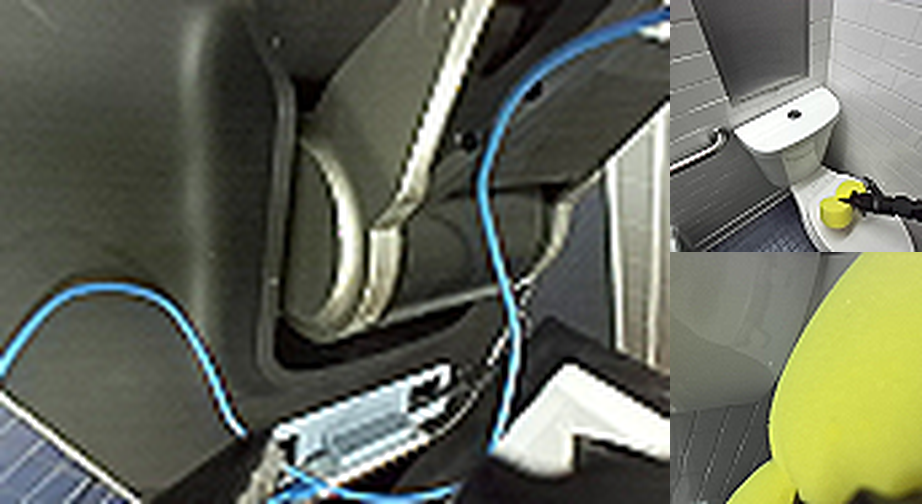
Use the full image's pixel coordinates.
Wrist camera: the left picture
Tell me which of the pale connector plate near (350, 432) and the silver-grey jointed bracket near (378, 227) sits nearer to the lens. the silver-grey jointed bracket
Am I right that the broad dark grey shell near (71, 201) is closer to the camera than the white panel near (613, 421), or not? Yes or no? yes
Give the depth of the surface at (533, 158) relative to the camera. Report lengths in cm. 23.2 centimeters
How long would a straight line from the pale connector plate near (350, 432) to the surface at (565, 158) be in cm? 26.2 centimeters
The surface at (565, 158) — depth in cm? 24.3 centimeters
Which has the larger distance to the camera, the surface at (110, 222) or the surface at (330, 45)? the surface at (330, 45)
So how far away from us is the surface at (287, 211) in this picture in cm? 26.5 centimeters
